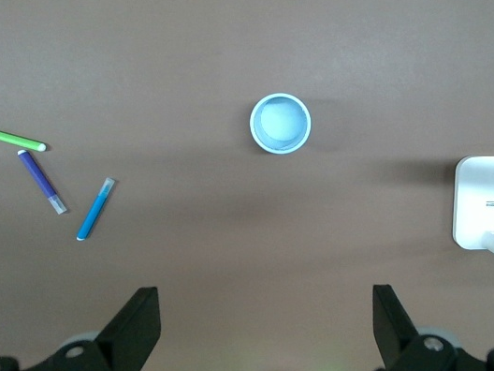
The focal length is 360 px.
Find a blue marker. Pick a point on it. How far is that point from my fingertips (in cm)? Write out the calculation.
Where the fingertips would meet: at (266, 291), depth ≈ 16.4 cm
Blue marker: at (24, 155), depth ≈ 64.5 cm
Forward = object depth - fingertip depth = 64.5 - 16.4 = 48.1 cm
Right of the fingertips ≈ -46.7 cm
Down from the fingertips ≈ -6.7 cm
Distance = √(forward² + right² + down²) = √(48.1² + (-46.7)² + (-6.7)²) = 67.4 cm
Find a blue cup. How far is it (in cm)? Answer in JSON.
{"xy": [281, 118], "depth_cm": 62.2}
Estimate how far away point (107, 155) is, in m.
0.650
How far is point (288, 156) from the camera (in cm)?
64.2
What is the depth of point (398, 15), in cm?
59.7
